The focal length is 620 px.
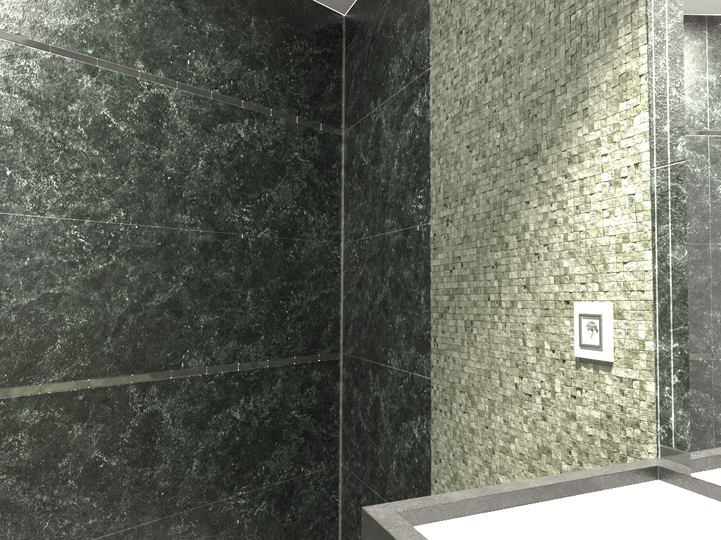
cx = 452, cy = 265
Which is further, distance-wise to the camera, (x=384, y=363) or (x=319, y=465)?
(x=319, y=465)

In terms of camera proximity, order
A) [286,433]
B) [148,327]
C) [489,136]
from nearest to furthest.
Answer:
[489,136], [148,327], [286,433]

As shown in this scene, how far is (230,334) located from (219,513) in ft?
2.39

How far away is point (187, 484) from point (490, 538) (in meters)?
1.84

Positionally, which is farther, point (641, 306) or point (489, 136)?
point (489, 136)

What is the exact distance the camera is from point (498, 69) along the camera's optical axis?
1.79 meters

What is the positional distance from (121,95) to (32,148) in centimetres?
37

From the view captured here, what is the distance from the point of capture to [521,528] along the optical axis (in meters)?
1.01

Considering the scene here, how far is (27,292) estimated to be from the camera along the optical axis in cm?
197

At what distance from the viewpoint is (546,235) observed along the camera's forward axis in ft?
5.15

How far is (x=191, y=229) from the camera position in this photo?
244cm

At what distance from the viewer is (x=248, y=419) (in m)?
2.63

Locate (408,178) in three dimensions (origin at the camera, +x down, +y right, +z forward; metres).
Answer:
(-0.33, -0.17, 2.37)

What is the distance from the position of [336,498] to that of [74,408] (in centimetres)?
136

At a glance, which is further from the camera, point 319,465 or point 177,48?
point 319,465

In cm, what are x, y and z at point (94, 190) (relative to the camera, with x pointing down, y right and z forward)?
(-26, -125, 215)

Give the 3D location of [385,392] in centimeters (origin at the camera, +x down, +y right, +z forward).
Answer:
(53, -28, 254)

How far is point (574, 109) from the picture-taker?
1.47 meters

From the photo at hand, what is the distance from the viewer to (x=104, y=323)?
2163 mm

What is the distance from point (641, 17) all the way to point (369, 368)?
1.90 meters

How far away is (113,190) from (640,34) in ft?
6.10

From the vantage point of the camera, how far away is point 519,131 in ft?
5.54

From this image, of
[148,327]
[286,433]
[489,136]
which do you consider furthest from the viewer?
[286,433]
